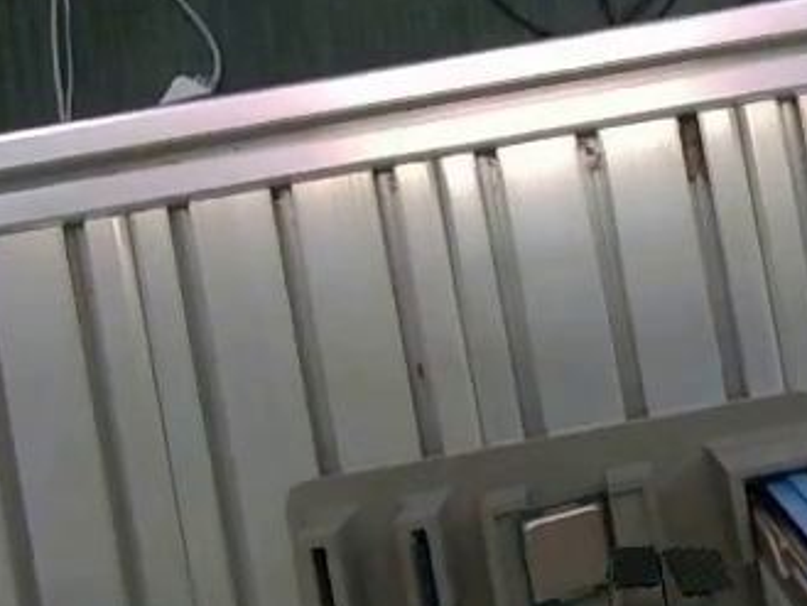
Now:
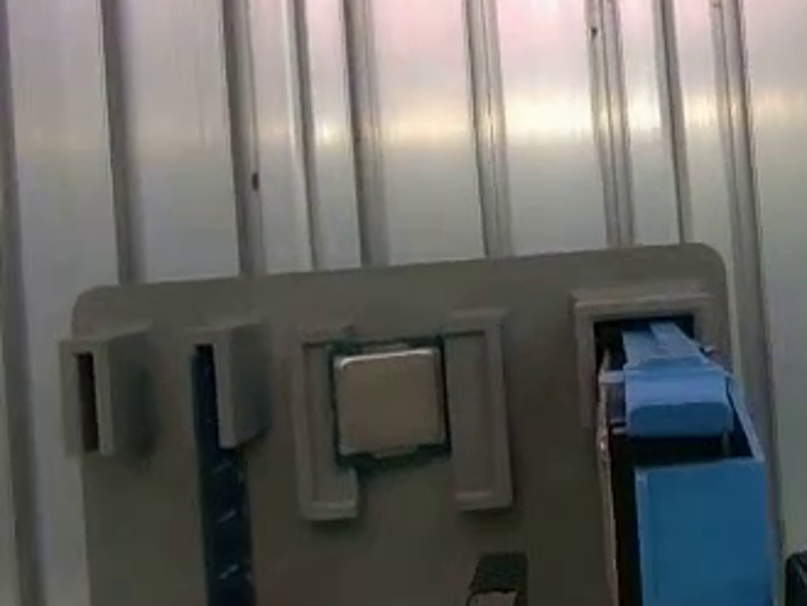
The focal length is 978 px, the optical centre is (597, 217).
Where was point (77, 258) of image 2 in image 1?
[279, 451]
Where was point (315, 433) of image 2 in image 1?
[510, 583]
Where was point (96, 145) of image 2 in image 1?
[286, 356]
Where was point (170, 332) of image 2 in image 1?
[376, 517]
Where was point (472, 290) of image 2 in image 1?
[623, 448]
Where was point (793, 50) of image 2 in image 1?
out of view
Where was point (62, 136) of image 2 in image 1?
[255, 351]
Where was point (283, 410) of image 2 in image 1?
[476, 566]
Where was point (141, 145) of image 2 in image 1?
[324, 352]
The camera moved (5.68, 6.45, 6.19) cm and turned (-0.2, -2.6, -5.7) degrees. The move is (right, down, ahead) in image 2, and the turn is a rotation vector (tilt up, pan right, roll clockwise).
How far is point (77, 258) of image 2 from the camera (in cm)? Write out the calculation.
Match in image 1: (279, 451)
Lens distortion: small
Corrected for the turn = (279, 451) rotated by (0.2, 2.6, 5.7) degrees = (307, 414)
Parallax in x = 307 - 77 = 230 px
Pixels from centre = 307 - 597 = -290 px
Depth = (focal length × move right - pixels from centre × move ahead) / parallax = (978 × 5.68 - (-290) × 6.19) / 230 = (5555.04 - (-1795.1)) / 230 = 7350.14 / 230 = 32.0 cm
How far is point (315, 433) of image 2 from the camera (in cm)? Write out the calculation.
Match in image 1: (510, 583)
Lens distortion: small
Corrected for the turn = (510, 583) rotated by (0.2, 2.6, 5.7) degrees = (519, 570)
Parallax in x = 519 - 315 = 204 px
Pixels from centre = 519 - 597 = -78 px
Depth = (focal length × move right - pixels from centre × move ahead) / parallax = (978 × 5.68 - (-78) × 6.19) / 204 = (5555.04 - (-482.82)) / 204 = 6037.86 / 204 = 29.6 cm
